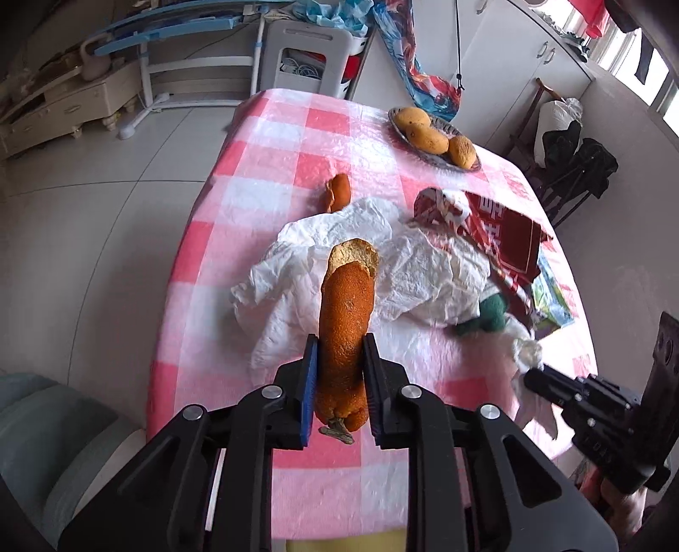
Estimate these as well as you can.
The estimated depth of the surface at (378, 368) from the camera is 9.2 centimetres.
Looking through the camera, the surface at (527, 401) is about 14.3 centimetres away.
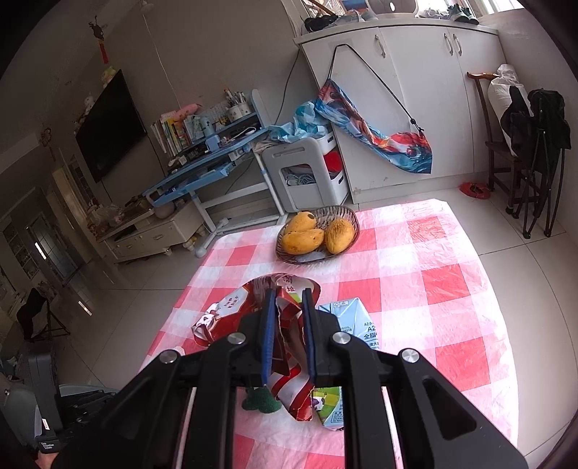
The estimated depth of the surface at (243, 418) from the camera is 17.9 centimetres.
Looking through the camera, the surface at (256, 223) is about 152.0 centimetres away.
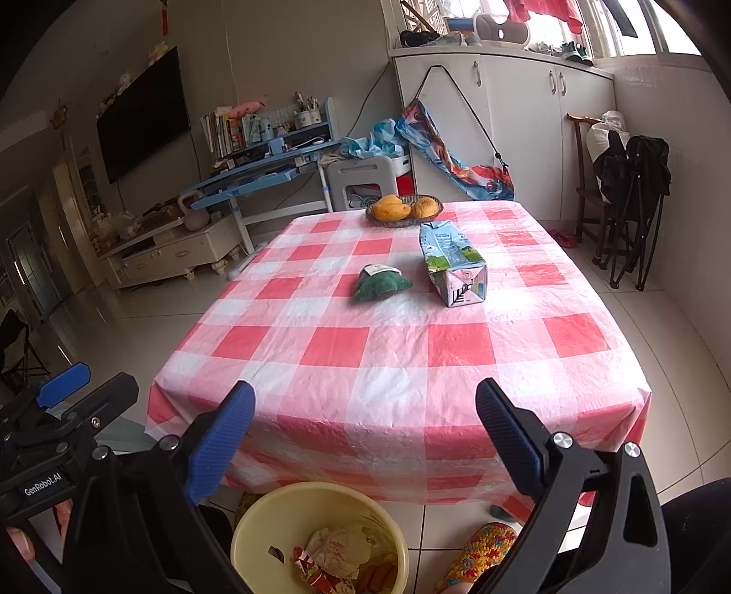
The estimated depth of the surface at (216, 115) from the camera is 114.3 centimetres.
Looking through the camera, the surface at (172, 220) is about 142.9 centimetres away.
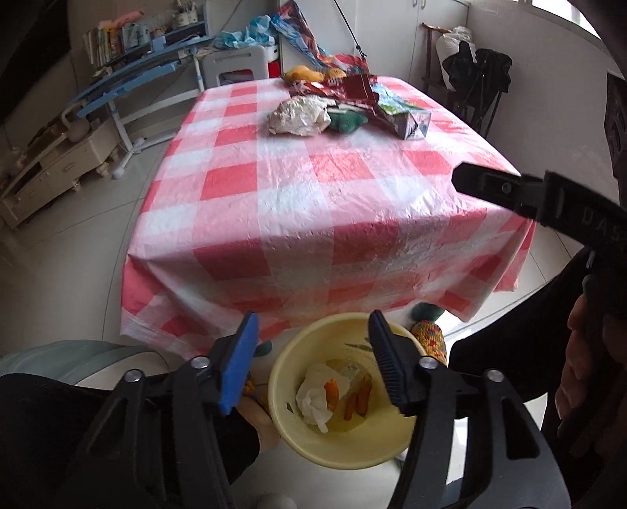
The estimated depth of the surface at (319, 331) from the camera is 33.1 centimetres.
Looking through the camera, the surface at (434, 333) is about 49.6 centimetres away.
